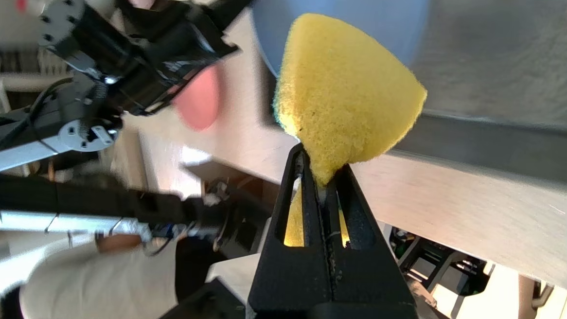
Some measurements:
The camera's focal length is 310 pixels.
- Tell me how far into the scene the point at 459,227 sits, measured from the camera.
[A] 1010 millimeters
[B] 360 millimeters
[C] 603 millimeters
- B
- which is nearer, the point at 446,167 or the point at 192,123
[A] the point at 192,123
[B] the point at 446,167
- B
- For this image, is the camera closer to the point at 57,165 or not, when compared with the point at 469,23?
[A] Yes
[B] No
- B
